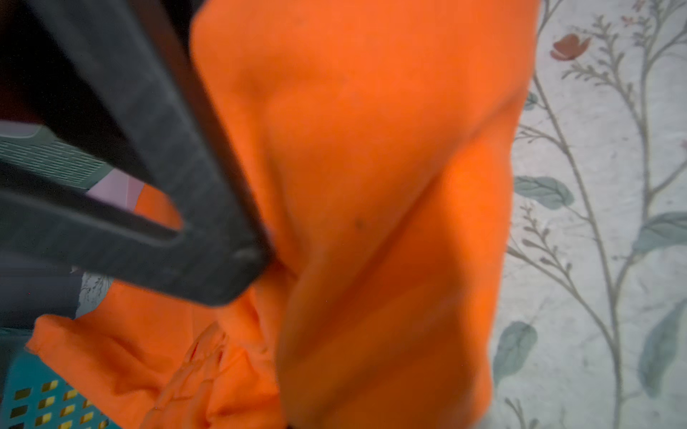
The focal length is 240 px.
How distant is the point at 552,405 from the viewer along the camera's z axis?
0.279ft

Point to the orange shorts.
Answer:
(371,222)

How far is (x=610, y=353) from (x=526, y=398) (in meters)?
0.031

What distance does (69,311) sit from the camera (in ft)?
1.180

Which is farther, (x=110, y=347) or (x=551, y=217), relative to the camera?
(x=110, y=347)

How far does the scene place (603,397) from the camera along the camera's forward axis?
0.262 ft

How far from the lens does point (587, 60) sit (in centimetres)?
9.8

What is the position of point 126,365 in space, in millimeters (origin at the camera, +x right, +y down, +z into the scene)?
(-186, 122, 205)

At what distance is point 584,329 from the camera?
8.5 cm

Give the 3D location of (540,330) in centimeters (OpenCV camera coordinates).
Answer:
(7.4, 4.2, 9.1)

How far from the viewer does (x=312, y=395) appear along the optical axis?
0.065m

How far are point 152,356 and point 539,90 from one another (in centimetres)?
31.6

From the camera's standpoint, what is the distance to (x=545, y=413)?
3.37 inches

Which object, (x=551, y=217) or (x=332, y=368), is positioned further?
(x=551, y=217)

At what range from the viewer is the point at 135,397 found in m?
0.188

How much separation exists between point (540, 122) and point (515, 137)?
0.010 metres

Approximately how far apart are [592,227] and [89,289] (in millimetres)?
524

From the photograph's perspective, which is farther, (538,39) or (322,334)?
(538,39)
